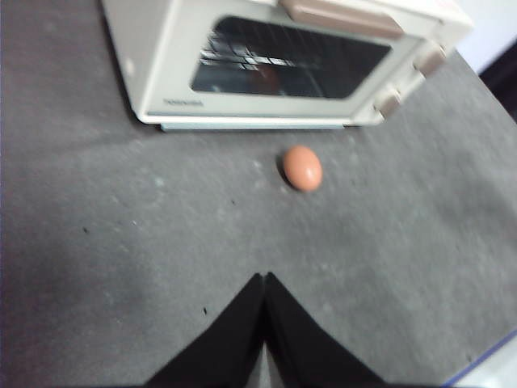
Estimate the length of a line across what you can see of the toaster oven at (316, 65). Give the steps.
Physical span ≈ 36.9 cm
Opposite edges: (119, 65), (439, 65)
Apparent span = 439 - 119 = 320 px
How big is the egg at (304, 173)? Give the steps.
Physical span ≈ 6.1 cm
Opposite edges: (295, 145), (310, 191)
Apparent span = √((310 - 295)² + (191 - 145)²) = 48 px
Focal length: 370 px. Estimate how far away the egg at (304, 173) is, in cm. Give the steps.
Distance from the camera = focal length × physical span / apparent span = 370 × 6.1 / 48 = 47.0 cm
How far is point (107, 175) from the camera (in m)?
0.352
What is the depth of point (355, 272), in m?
0.427
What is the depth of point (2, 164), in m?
0.313
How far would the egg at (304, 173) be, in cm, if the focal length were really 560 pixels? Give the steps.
Distance from the camera = focal length × physical span / apparent span = 560 × 6.1 / 48 = 71.2 cm
